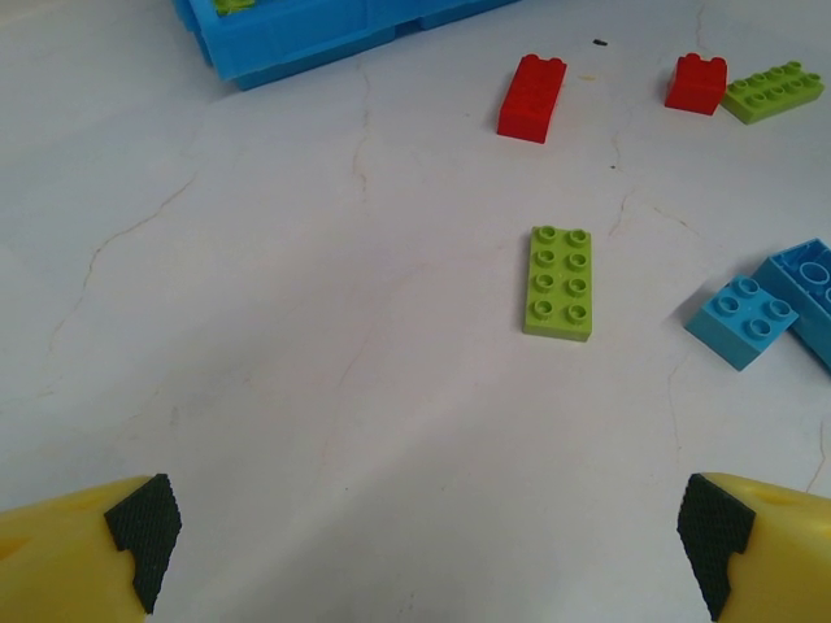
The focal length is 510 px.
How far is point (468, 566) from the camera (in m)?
0.196
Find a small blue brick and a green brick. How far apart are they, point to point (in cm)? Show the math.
Small blue brick: at (743, 318), depth ≈ 23.2 cm
Green brick: at (558, 299), depth ≈ 25.1 cm
Gap in the image plane ≈ 8.1 cm
Depth gap = 25.1 - 23.2 = 1.9 cm
Distance = √(gap in the image plane² + depth gap²) = √(8.1² + 1.9²) = 8.3 cm
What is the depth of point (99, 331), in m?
0.257
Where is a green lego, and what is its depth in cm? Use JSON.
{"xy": [755, 97], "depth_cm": 33.3}
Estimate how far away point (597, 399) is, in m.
0.232
